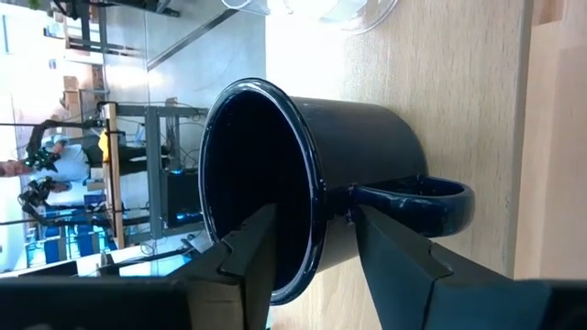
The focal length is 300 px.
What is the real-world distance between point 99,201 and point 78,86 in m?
1.99

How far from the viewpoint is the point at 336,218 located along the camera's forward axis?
10.8cm

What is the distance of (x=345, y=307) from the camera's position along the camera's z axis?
0.647ft

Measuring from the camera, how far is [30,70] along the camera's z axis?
373.0 centimetres

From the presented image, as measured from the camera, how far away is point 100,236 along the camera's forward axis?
3.56 meters

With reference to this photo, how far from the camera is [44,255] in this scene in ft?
11.40

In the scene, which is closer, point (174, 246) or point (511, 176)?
point (511, 176)

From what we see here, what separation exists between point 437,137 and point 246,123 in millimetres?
96

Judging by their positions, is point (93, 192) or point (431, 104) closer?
point (431, 104)

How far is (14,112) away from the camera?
3672 millimetres

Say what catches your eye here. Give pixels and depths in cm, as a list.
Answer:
- handle [440,202]: 9.8 cm
- black mug [358,156]: 12.1 cm

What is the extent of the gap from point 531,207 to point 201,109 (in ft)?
9.74

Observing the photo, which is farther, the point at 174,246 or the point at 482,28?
the point at 174,246

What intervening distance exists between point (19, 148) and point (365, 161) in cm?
505.6

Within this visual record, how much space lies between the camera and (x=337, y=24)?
18.7cm

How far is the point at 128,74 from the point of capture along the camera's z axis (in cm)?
416.3

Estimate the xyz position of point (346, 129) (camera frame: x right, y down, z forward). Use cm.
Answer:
(2.1, -1.6, 12.6)

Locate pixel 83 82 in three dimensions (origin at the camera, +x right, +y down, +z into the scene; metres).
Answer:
(-2.928, -1.173, 4.064)
